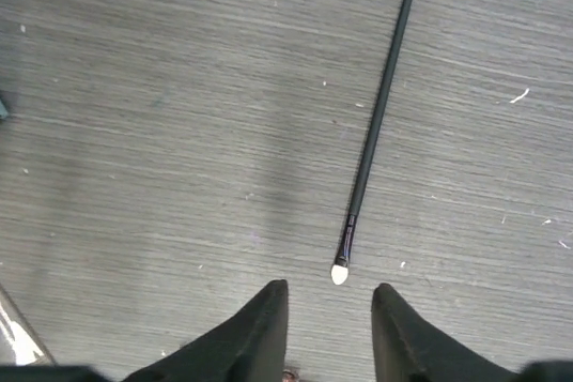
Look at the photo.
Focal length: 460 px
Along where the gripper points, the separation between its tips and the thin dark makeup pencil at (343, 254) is 76 millimetres.
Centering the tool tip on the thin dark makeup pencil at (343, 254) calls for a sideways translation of 7 millimetres to the right.
